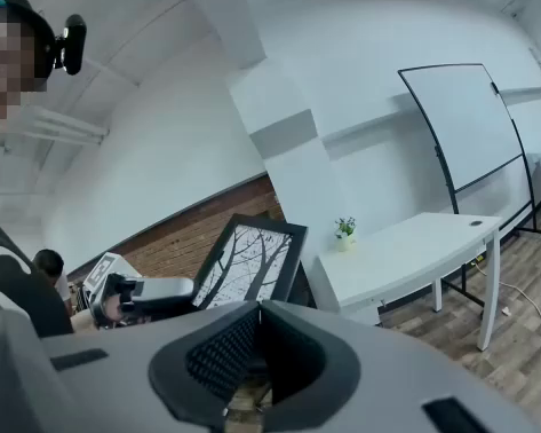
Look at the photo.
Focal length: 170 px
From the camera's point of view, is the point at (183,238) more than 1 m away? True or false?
True.

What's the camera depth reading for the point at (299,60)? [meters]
Approx. 1.06 m.

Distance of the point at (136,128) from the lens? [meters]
Approx. 1.39 m.

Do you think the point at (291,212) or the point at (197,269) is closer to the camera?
The point at (291,212).

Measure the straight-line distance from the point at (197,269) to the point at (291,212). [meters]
Approx. 1.06 m.

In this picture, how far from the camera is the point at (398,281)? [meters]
Approx. 0.47 m.

